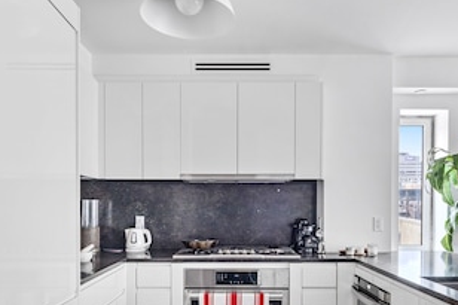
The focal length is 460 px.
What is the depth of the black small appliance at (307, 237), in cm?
383.0
